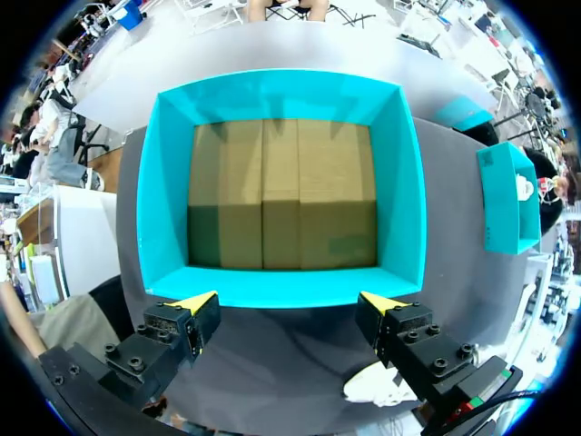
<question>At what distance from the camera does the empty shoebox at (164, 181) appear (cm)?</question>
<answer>25.0</answer>
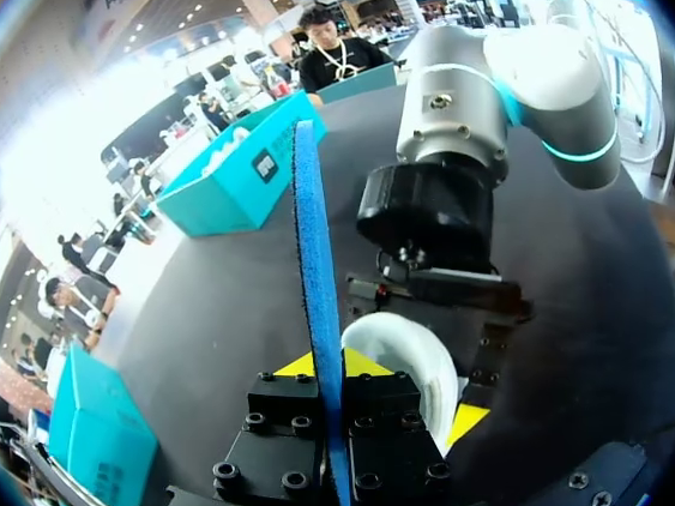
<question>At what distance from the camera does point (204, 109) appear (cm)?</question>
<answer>425.0</answer>
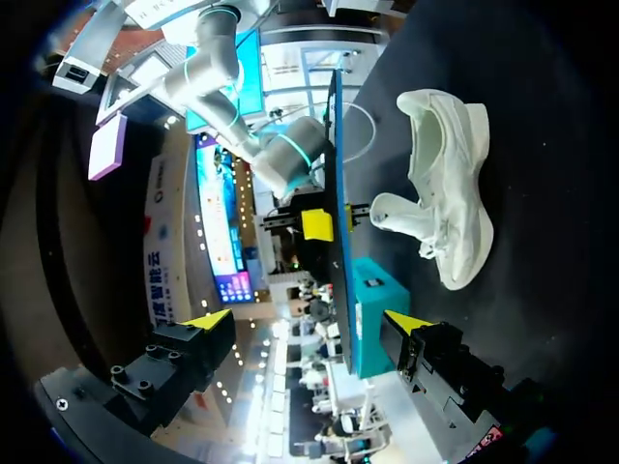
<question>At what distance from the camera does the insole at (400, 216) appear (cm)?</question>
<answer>20.6</answer>
